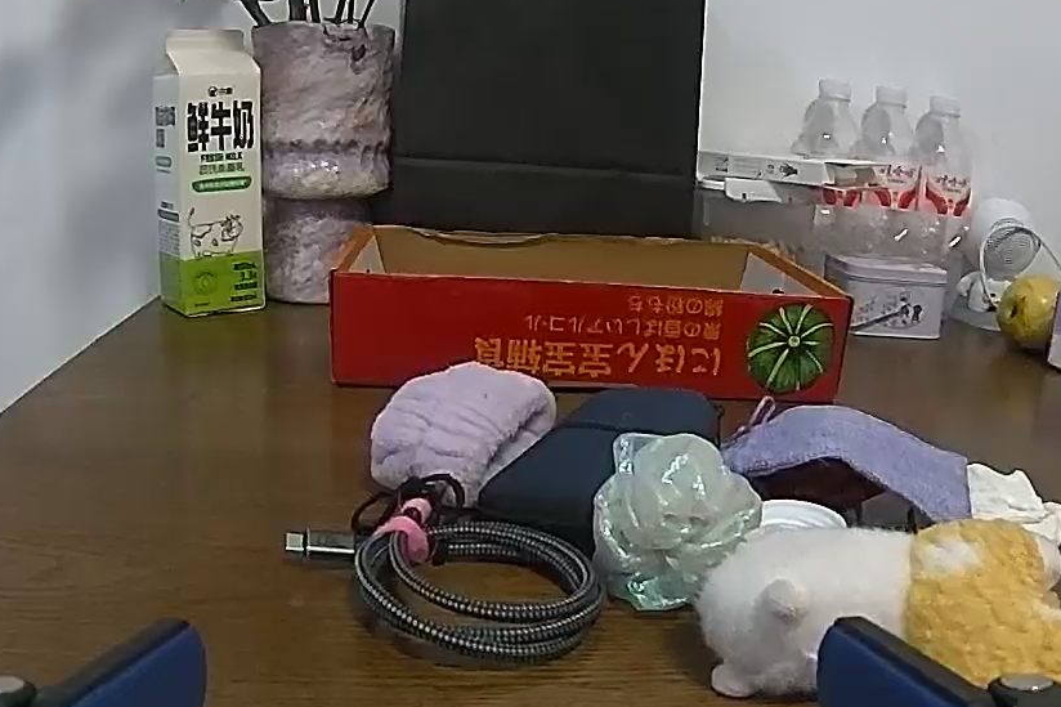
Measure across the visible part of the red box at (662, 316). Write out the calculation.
Real size: about 32.3 cm
Endpoints: (331, 304), (847, 323)
Size in pixels = sqrt((847 - 331)^2 + (323 - 304)^2) = 516 px
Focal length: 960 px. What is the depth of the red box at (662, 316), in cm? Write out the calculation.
Depth = focal length * real size / size in pixels = 960 * 32.3 / 516 = 60.1 cm
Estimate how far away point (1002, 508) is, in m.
0.40
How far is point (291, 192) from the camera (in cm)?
77.1
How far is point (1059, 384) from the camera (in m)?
0.69
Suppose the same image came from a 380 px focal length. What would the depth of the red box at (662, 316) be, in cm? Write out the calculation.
Depth = focal length * real size / size in pixels = 380 * 32.3 / 516 = 23.8 cm
